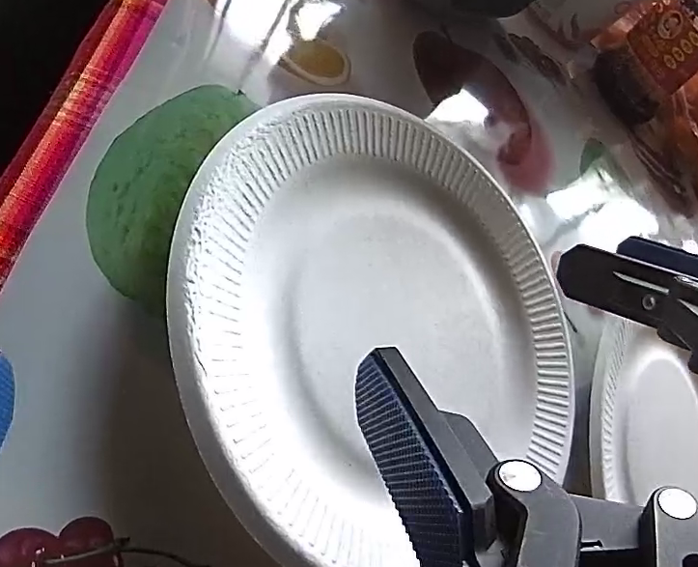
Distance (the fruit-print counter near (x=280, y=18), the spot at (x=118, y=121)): 9.9 centimeters
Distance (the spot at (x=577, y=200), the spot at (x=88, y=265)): 26.4 centimeters
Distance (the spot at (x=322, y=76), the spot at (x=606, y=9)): 28.0 centimeters
